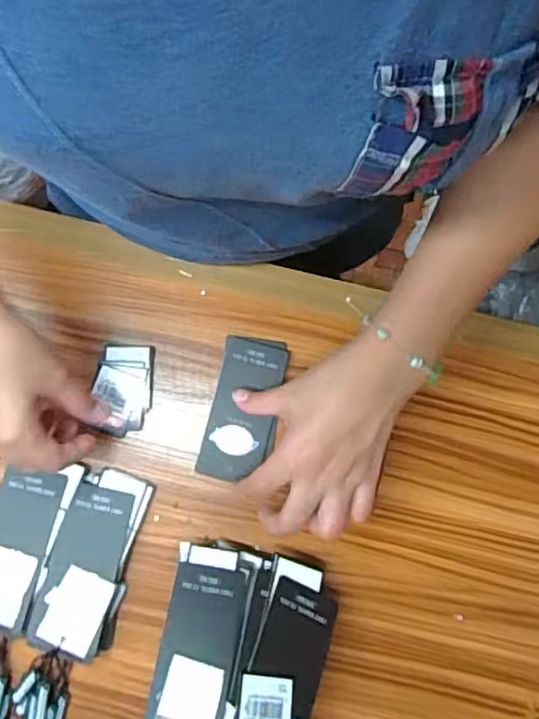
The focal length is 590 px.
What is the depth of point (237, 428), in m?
0.464
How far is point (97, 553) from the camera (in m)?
0.418
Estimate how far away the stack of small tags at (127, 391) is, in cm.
47.1
